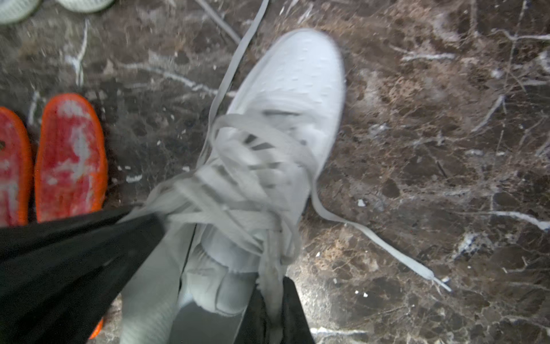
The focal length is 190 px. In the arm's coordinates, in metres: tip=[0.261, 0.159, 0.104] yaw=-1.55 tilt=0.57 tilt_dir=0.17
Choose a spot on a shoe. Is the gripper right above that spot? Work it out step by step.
Shoe: pixel (297, 80)
Spot straight below the gripper: (282, 243)
Offset right in the image: about 0.013 m
Offset up in the image: about 0.118 m
Image right, in the arm's axes = (cos(yaw), sin(yaw)) = (cos(-1.55), sin(-1.55)) = (0.021, -1.000)
Image up, in the arm's axes = (-sin(yaw), cos(yaw)) = (1.000, 0.021)
Move = offset right * image right + offset up * image up = 0.013 * (0.021, -1.000) + 0.118 * (1.000, 0.021) = (0.118, -0.011) m
Goal = tip + move = (0.261, 0.159) + (0.118, -0.011) = (0.379, 0.148) m
Length of the move = sqrt(0.118^2 + (-0.011)^2) = 0.119 m
Lined up (within 0.02 m)? 0.119 >= 0.02, so no
